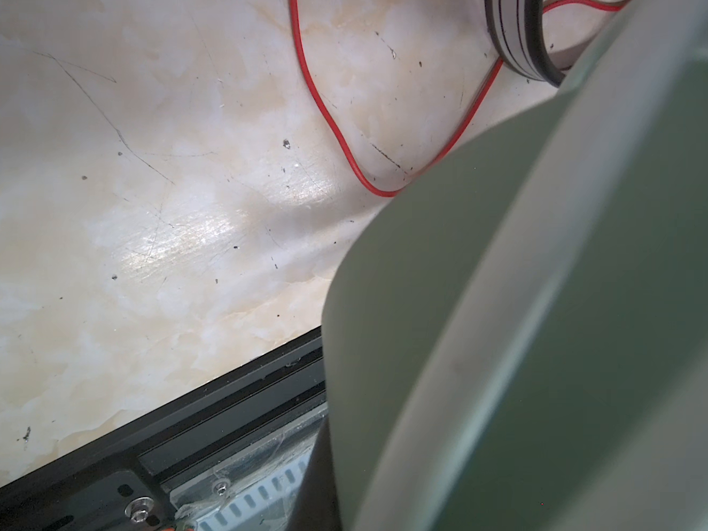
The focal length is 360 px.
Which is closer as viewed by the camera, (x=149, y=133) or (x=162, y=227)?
(x=149, y=133)

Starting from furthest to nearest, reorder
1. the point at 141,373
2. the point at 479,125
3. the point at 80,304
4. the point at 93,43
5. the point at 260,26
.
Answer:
the point at 479,125 > the point at 141,373 > the point at 80,304 > the point at 260,26 > the point at 93,43

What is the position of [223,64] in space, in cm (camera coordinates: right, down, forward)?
(-6.0, -8.7, 15.7)

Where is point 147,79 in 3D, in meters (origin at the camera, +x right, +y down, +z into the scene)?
(-0.089, -0.076, 0.148)

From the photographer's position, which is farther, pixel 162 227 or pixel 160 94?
pixel 162 227

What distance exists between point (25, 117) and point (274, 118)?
0.329ft

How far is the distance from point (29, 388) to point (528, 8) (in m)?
0.306

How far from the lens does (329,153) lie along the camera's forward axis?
19.8 cm

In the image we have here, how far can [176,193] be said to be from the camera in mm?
173

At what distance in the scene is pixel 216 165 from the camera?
0.575 ft

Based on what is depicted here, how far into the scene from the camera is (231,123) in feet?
0.555

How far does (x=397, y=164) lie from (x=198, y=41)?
124 millimetres

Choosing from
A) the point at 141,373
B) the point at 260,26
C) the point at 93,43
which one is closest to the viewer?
the point at 93,43

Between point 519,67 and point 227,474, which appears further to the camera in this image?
point 227,474

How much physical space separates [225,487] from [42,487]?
10.5 cm

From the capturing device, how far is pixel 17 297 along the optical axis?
0.164 metres

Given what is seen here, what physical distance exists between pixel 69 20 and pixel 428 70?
0.560 ft

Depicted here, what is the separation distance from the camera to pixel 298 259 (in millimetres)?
220

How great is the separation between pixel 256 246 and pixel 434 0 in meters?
0.161

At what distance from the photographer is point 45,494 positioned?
0.211 metres

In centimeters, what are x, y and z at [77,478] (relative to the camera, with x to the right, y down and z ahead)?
(-15.9, 11.3, 21.4)

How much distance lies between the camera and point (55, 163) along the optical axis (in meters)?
0.147

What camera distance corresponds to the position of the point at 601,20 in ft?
0.788
